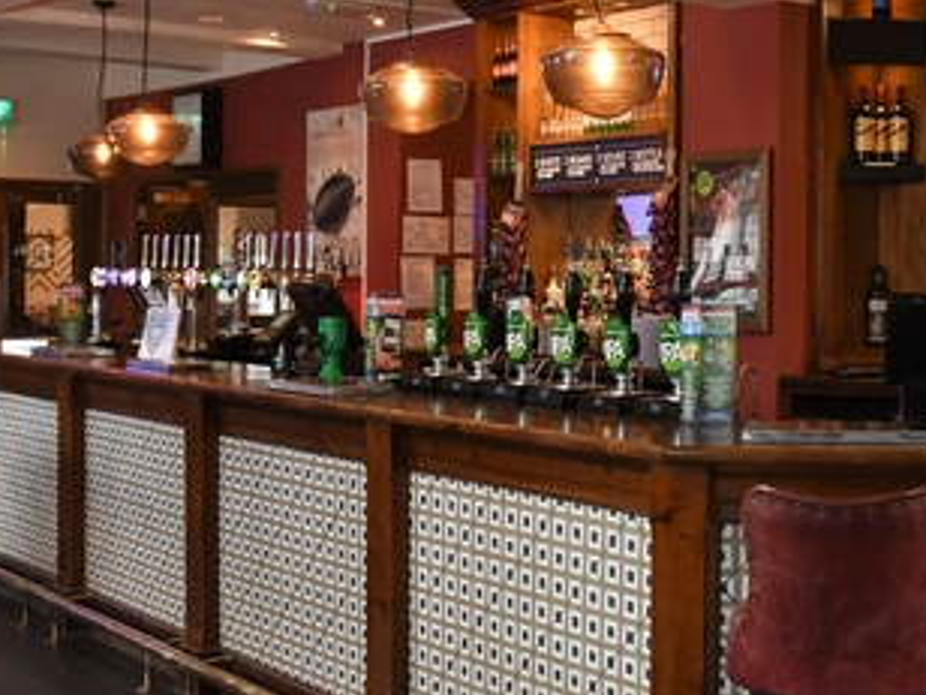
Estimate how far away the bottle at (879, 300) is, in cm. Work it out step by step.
Opposite edges: (880, 264), (873, 346)
Actual size ≈ 39.9 cm
Apparent size = √((880 - 873)² + (346 - 264)²) = 82 px
Focal length ≈ 1490 px
Depth = focal length · actual size / apparent size = 1490 · 39.9 / 82 = 725.0 cm
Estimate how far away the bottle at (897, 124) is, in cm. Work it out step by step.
Opposite edges: (897, 85), (899, 164)
Actual size ≈ 38.6 cm
Apparent size = √((899 - 897)² + (164 - 85)²) = 79 px
Depth = focal length · actual size / apparent size = 1490 · 38.6 / 79 = 728.0 cm
